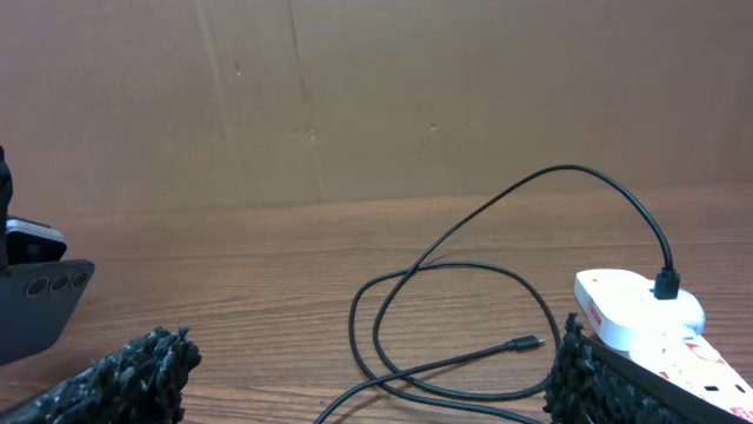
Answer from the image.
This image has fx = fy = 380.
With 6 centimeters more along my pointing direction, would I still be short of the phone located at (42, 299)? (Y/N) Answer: Y
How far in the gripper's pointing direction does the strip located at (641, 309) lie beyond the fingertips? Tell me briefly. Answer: Something like 15 centimeters.
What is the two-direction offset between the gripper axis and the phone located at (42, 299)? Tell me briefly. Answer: Shift 23 centimeters to the left and 9 centimeters down.
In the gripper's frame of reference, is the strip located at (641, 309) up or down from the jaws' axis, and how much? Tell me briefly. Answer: Shift 11 centimeters down.
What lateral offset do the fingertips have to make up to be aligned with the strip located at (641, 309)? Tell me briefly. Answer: Approximately 20 centimeters to the right.
